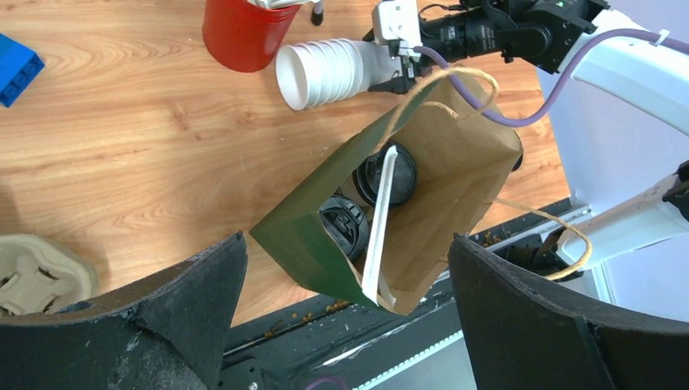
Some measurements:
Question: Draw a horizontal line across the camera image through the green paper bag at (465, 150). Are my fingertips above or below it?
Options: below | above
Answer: below

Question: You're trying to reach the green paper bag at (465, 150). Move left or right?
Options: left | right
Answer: right

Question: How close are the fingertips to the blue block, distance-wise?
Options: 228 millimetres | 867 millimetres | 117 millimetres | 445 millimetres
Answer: 445 millimetres

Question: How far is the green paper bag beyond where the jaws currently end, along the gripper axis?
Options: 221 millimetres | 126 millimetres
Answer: 221 millimetres

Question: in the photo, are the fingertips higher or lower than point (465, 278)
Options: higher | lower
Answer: higher

